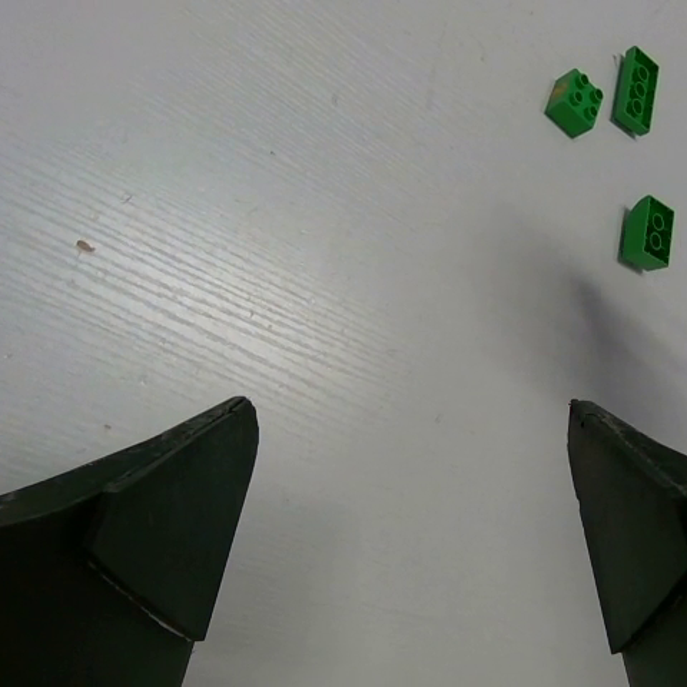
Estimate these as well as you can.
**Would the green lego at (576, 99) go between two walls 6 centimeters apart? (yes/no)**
yes

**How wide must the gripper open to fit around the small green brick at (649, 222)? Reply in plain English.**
Around 4.0 centimeters across.

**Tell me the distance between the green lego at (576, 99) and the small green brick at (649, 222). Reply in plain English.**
Somewhere around 10.8 centimeters.

